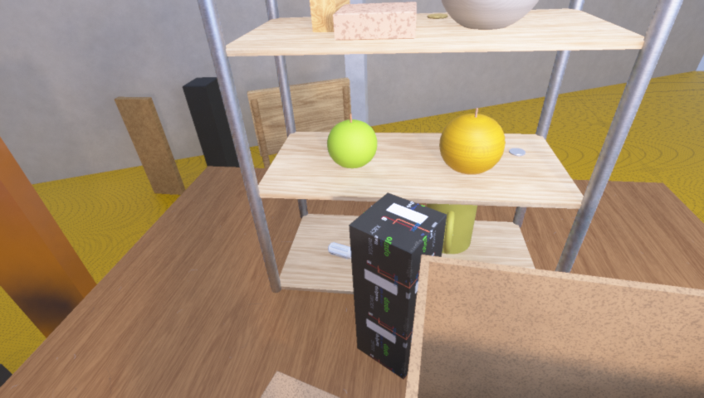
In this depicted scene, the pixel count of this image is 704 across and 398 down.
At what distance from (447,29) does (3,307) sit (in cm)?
227.4

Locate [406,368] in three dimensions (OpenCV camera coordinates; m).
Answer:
(0.060, 0.186, 0.400)

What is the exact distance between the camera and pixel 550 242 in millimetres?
577

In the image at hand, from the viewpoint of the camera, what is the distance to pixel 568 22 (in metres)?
0.363

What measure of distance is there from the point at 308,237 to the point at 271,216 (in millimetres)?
102

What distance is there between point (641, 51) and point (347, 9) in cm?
25.3

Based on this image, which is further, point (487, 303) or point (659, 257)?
point (659, 257)

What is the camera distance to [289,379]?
383mm

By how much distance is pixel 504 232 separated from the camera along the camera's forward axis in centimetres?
59.3

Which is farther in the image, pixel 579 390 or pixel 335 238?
pixel 335 238

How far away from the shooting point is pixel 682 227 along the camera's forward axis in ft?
1.939

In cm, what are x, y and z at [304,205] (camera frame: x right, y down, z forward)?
(-8.4, 1.1, 64.2)

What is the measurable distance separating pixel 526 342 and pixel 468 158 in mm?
200

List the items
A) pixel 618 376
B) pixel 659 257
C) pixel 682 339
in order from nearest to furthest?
pixel 682 339
pixel 618 376
pixel 659 257

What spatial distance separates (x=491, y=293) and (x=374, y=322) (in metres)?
0.165

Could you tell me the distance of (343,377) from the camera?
413mm

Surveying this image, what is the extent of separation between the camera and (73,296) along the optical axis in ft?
3.834

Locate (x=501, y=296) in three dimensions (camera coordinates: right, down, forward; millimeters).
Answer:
(104, 68, 254)

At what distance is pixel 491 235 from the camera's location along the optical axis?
0.589m

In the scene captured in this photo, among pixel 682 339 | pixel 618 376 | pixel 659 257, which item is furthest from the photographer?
pixel 659 257

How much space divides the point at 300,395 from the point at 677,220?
65.8 cm

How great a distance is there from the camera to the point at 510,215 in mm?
638
